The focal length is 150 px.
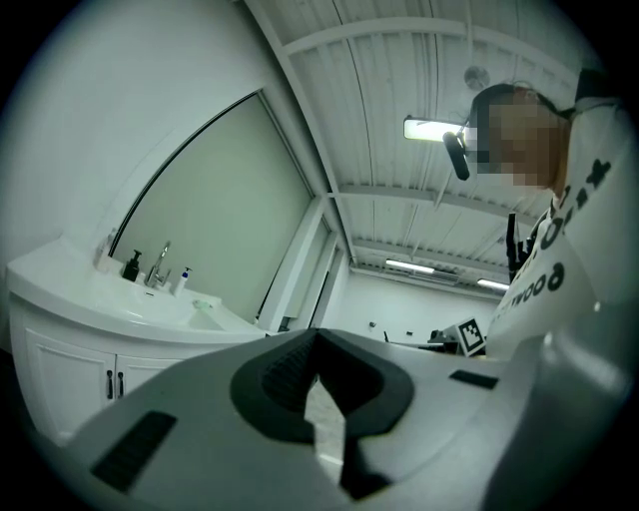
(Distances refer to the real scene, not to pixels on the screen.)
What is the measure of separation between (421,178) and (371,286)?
334.6 centimetres

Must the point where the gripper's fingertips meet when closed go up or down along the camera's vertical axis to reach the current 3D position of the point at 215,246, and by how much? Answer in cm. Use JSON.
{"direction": "up", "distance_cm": 13.5}

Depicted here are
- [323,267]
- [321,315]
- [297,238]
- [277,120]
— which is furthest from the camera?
[321,315]

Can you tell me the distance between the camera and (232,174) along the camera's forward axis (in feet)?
3.457

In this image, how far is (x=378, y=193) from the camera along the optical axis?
196.8 centimetres

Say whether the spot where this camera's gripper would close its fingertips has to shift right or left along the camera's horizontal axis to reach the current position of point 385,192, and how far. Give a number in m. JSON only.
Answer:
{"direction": "right", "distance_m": 0.961}

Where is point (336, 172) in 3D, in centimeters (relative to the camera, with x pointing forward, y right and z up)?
(205.5, 28.9, 124.4)

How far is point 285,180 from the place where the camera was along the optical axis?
163.5cm

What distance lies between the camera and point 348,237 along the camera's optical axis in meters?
3.255

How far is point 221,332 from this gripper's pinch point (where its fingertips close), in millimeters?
609

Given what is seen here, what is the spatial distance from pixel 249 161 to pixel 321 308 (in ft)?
9.744

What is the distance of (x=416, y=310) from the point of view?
370.0 cm

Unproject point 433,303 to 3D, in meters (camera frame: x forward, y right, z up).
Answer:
(3.627, 3.357, -1.379)

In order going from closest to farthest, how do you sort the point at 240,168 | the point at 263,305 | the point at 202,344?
the point at 202,344 → the point at 240,168 → the point at 263,305

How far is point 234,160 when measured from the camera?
1028 mm

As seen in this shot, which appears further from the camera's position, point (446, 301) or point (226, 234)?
point (446, 301)

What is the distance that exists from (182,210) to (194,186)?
0.186 meters

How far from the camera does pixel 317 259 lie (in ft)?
9.162

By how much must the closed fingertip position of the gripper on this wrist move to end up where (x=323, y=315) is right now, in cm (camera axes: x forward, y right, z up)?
(303.8, 13.6, -124.4)

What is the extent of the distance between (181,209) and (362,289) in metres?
4.441

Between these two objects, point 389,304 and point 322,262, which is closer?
point 322,262

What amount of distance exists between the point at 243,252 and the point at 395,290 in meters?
4.212

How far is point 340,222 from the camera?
299.6 cm

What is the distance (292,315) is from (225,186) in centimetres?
203.4

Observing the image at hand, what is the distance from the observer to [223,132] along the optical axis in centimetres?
85.9

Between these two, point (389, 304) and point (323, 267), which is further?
point (389, 304)

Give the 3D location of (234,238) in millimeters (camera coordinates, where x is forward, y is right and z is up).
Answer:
(1228, -731, 160)
